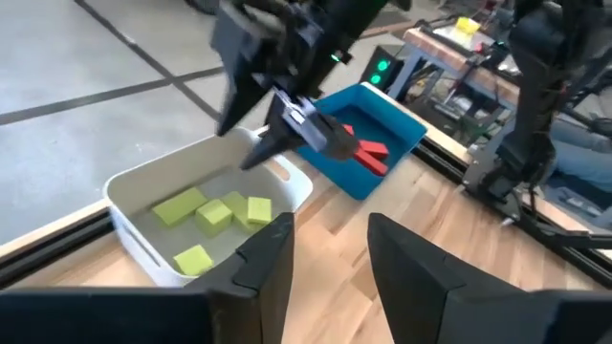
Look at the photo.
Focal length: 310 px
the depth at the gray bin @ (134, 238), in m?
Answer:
The camera is 0.287 metres from the gray bin @ (134, 238).
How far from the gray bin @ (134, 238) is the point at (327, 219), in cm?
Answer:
Around 26.0 centimetres, point to point.
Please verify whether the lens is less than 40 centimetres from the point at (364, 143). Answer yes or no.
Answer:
No
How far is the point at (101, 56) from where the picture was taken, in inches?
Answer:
Approximately 78.6 inches.
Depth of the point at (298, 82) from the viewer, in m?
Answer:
Approximately 0.266 metres.
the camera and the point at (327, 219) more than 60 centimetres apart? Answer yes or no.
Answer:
No
